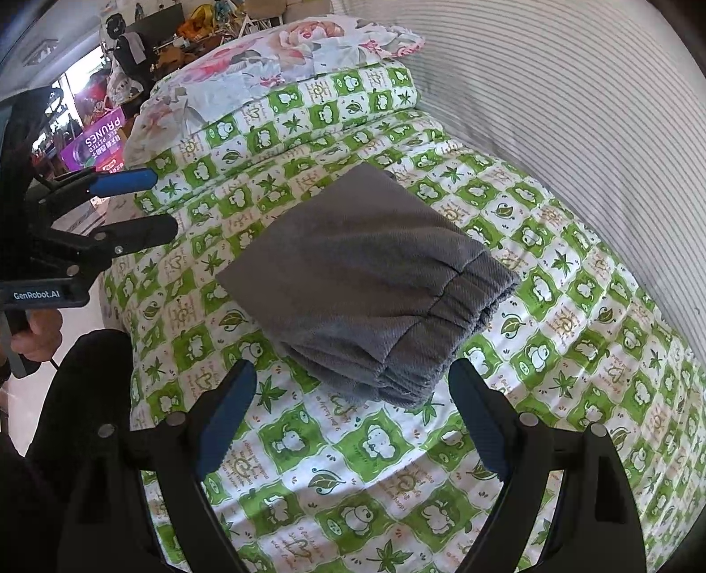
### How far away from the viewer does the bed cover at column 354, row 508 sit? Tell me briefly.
The camera is 0.145 meters from the bed cover at column 354, row 508.

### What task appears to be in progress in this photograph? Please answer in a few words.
Folding a garment

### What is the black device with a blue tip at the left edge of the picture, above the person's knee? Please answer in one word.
Gripper

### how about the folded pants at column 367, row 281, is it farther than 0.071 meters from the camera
yep

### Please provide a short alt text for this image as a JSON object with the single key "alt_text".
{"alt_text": "A gray garment with a gathered waistband lies on green and white patterned fabric between two black gripper jaws."}

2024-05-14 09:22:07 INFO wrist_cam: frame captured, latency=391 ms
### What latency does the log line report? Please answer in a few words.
391 ms

